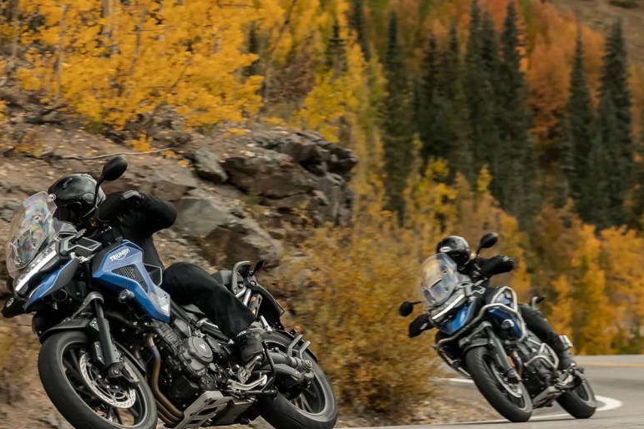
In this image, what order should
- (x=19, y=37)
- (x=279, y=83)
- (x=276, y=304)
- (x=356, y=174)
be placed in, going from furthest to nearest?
(x=356, y=174) > (x=279, y=83) > (x=19, y=37) > (x=276, y=304)

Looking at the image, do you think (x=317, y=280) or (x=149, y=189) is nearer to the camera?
(x=317, y=280)

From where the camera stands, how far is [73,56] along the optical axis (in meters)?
18.8

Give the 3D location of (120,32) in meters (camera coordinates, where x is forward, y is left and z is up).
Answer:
(19.93, 2.94, 2.68)

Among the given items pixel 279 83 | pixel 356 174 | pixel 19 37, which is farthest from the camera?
pixel 356 174

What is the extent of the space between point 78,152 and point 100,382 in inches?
381

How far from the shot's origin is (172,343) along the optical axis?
28.3 feet

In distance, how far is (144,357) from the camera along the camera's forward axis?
28.5ft

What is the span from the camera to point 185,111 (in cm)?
1976

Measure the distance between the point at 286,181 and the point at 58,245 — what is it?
11.6 metres

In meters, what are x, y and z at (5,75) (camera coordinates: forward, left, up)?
(17.75, 4.08, 1.81)

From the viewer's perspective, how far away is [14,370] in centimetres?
1239

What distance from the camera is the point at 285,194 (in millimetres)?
19810

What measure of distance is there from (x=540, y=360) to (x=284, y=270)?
13.5 ft

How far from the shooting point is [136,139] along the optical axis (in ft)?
61.7

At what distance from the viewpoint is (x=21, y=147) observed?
16.7 meters

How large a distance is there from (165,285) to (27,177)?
7349mm

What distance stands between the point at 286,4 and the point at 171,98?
22.6 ft

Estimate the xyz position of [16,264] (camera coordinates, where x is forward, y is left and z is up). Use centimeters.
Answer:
(829, 183, -29)

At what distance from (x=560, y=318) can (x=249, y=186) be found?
46.0 metres

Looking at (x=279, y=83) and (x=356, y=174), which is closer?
(x=279, y=83)

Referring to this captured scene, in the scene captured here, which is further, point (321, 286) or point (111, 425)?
point (321, 286)

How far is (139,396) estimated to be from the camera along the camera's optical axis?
328 inches
